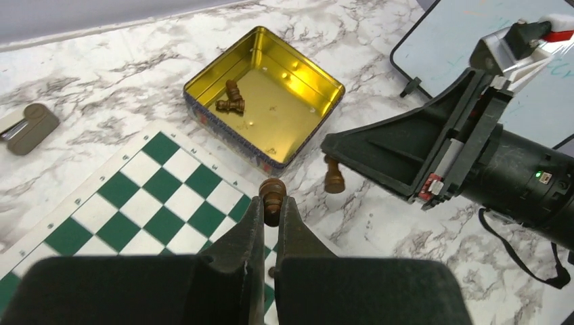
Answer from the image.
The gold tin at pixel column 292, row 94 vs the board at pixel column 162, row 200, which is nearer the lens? board
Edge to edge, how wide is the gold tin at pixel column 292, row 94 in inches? 7.0
